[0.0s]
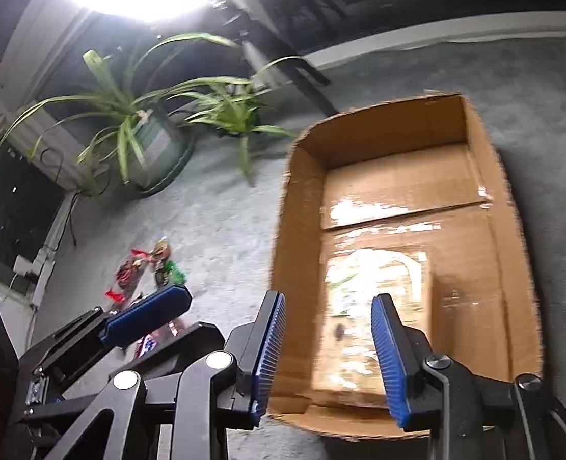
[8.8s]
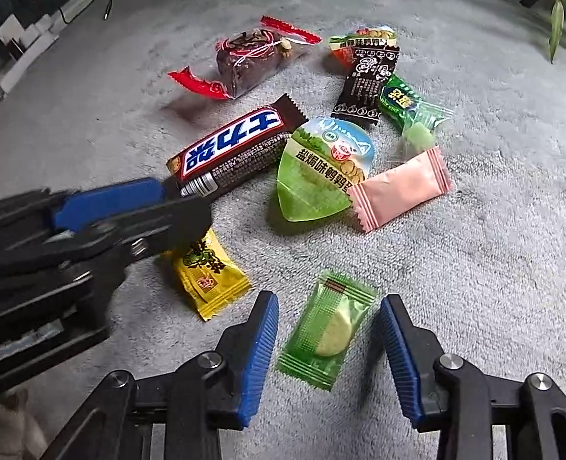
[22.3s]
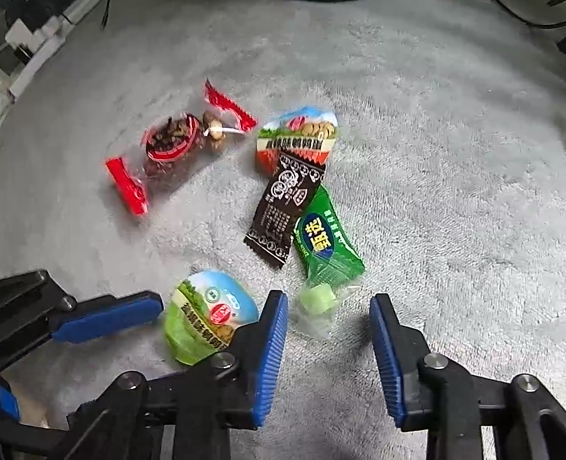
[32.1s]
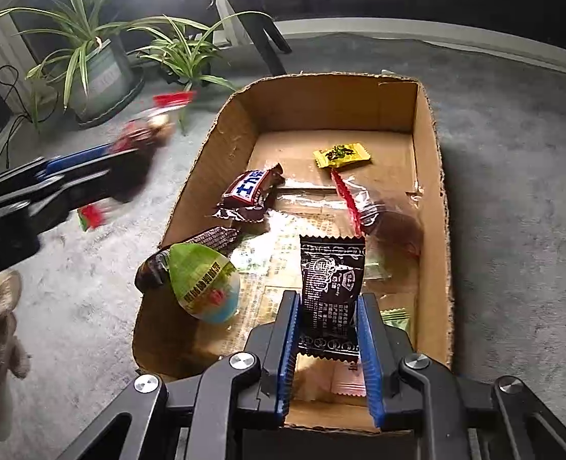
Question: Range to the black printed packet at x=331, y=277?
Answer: around 12.2 centimeters

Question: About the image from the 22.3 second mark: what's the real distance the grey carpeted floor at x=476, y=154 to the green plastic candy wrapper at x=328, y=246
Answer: around 9.2 centimeters

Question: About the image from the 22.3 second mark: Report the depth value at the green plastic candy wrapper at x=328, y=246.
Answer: around 13.9 centimeters

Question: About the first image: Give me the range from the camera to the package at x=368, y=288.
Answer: around 21.1 centimeters

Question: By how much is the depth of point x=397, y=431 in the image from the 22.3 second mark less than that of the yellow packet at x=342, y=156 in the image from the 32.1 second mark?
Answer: 14.9 centimeters

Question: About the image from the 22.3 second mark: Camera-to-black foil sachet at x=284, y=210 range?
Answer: around 14.2 centimeters

